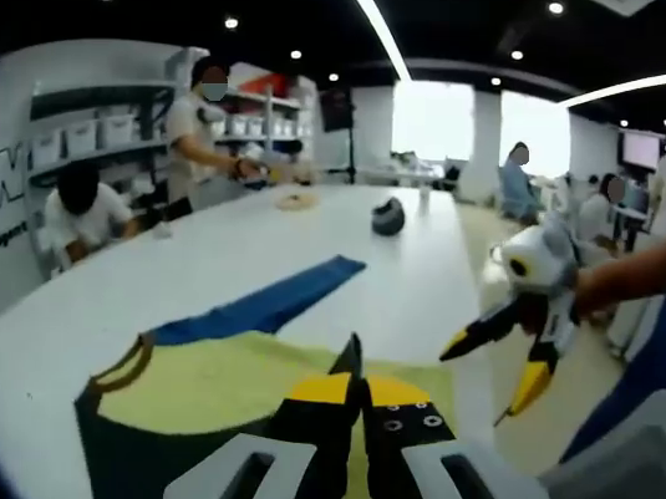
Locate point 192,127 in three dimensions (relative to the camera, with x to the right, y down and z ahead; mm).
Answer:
(-735, -628, 1124)

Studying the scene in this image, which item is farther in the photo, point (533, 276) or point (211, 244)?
point (211, 244)

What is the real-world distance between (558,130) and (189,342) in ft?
20.282

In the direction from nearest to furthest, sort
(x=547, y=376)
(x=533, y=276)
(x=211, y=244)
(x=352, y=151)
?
(x=547, y=376) < (x=533, y=276) < (x=211, y=244) < (x=352, y=151)

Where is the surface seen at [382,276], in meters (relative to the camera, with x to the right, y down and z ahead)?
(0.102, 0.056, 0.535)

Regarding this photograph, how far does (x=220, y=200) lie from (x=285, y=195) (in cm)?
38.6

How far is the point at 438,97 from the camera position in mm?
4456

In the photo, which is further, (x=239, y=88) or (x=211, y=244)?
(x=239, y=88)

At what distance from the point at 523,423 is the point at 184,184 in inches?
84.67

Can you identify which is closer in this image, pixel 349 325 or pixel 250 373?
pixel 250 373

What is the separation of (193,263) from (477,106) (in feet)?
18.625

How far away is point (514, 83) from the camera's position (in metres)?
3.609

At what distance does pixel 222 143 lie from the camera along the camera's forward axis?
295.4 centimetres

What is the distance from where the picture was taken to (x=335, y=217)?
1005 millimetres

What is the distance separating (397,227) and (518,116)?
5394mm

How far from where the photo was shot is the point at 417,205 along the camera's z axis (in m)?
1.206

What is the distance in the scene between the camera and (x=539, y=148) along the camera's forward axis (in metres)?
3.812

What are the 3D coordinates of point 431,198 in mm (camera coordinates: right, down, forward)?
(559, -298, 1428)

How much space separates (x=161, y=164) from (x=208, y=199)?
1.722m

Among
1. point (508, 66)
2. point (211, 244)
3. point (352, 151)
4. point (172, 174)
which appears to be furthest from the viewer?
point (508, 66)

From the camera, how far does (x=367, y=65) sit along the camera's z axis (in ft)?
13.996

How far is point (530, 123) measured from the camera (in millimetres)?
3774

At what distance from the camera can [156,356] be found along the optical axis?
29.5 cm
